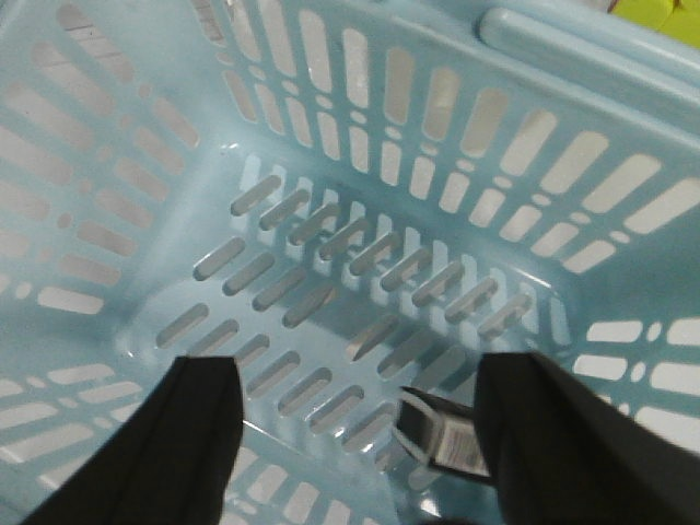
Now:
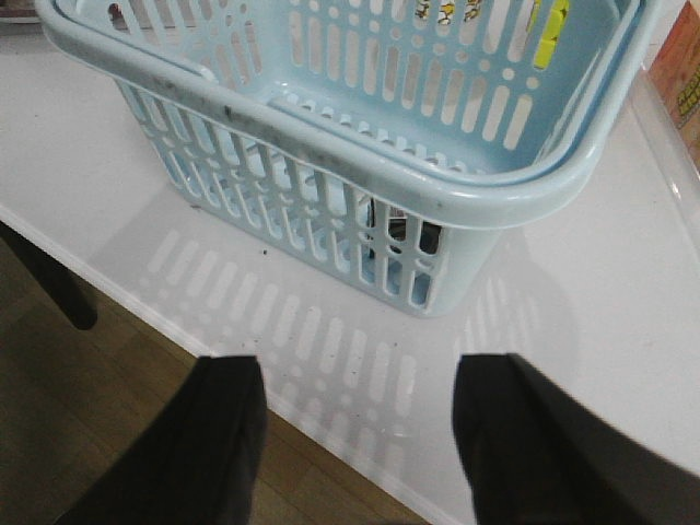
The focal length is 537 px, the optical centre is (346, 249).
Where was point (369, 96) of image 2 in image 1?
[361, 173]
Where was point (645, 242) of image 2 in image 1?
out of view
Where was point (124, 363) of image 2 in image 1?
hidden
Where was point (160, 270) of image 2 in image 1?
hidden
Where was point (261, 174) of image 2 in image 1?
hidden
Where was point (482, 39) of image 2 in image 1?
[542, 178]
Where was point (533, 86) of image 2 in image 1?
[621, 238]
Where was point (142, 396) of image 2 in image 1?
hidden
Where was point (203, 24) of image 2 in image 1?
[82, 162]
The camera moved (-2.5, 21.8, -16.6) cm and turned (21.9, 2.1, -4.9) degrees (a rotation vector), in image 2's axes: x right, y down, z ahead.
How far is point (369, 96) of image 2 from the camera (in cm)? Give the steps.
In image 1: (361, 173)
Lens distortion: small
Corrected for the turn = (361, 173) rotated by (-21.9, -2.1, 4.9) degrees = (339, 382)
Parallax in y = 382 − 96 = 286 px
Pixels from centre = 382 − 249 = 133 px
Depth = (focal length × move down − pixels from centre × move ahead) / parallax = (537 × 21.8 − 133 × (-16.6)) / 286 = (11706.6 − (-2207.8)) / 286 = 13914.4 / 286 = 48.7 cm
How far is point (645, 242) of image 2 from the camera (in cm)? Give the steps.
In image 1: out of view, so can't triangulate
Depth ≈ 43.5 cm
